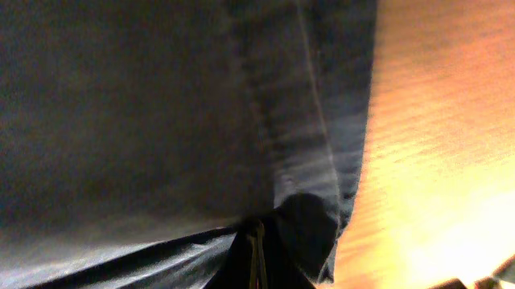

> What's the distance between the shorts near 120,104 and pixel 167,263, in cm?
7.2 cm.
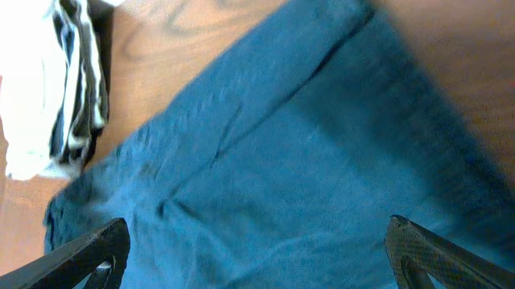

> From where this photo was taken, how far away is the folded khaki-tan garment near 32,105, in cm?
47.7 cm.
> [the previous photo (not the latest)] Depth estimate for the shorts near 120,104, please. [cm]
5.7 cm.
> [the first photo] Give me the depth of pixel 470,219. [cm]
17.1 cm.
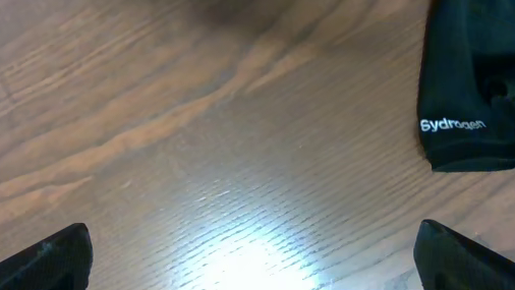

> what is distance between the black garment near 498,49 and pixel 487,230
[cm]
13.6 cm.
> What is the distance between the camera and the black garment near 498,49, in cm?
23.9 cm.
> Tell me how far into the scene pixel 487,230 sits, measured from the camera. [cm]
25.8 cm.
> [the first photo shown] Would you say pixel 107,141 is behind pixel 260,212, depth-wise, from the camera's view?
No.
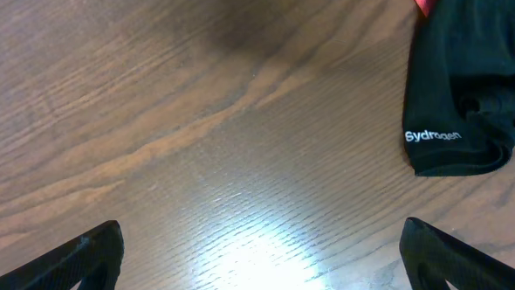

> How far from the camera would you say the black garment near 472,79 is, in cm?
23.7 cm.
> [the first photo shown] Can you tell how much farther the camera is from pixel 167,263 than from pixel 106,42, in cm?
5.5 cm.
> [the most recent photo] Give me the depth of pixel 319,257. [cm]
25.8 cm.
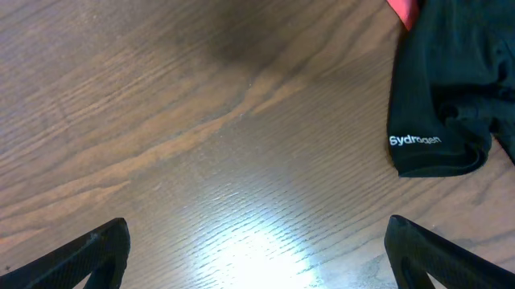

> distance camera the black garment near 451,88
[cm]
23.9 cm.
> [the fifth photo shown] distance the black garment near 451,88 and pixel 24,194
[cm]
43.4 cm.
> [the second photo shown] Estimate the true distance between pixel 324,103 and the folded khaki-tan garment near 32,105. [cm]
54.6 cm.
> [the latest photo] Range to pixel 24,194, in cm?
26.8 cm.
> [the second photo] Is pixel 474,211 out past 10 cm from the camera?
Yes.
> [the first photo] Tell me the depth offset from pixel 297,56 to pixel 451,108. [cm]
2.7 cm.
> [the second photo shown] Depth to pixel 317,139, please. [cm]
18.7 cm.
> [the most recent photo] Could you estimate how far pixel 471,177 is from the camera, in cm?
24.9 cm.
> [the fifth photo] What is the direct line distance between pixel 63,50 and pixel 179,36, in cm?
12.0 cm.
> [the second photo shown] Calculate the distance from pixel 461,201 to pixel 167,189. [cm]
25.0 cm.
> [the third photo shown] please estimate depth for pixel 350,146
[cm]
25.6 cm.
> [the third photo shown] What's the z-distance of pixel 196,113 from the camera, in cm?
25.6 cm.
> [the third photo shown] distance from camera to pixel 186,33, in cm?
25.1 cm.
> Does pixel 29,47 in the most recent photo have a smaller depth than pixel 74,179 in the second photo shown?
Yes.
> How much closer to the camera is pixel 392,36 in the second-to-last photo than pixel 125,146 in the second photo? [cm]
9.9 cm.
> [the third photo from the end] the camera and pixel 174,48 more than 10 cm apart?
Yes.
